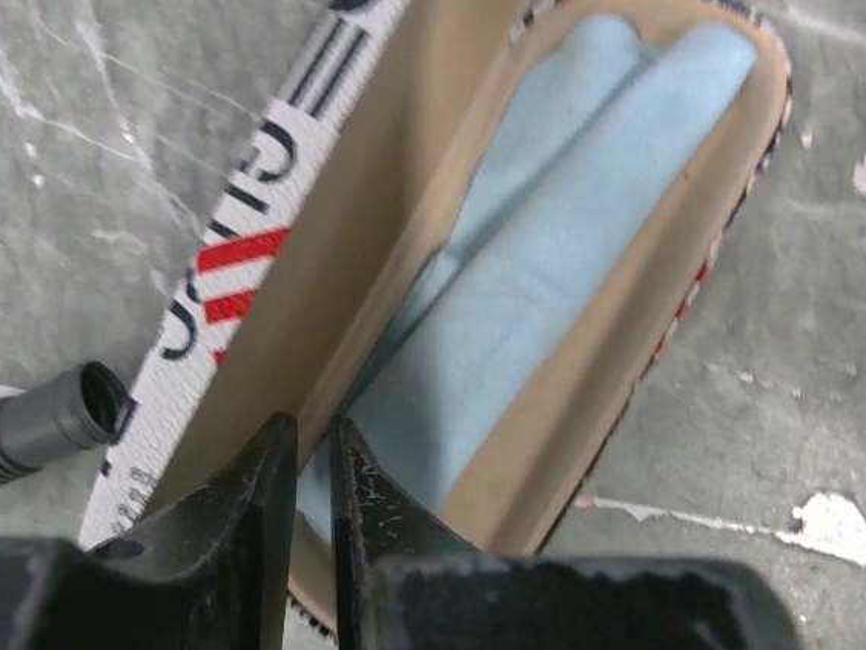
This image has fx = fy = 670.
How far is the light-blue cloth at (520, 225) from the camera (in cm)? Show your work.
Actual size ≈ 3.7 cm
Endpoints: (470, 189), (599, 282)
Apparent size = √((599 − 470)² + (282 − 189)²) = 159 px
Depth = focal length × actual size / apparent size = 670 × 3.7 / 159 = 15.6 cm
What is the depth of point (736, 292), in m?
0.157
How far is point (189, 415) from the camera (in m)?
0.099
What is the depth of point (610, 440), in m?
0.165
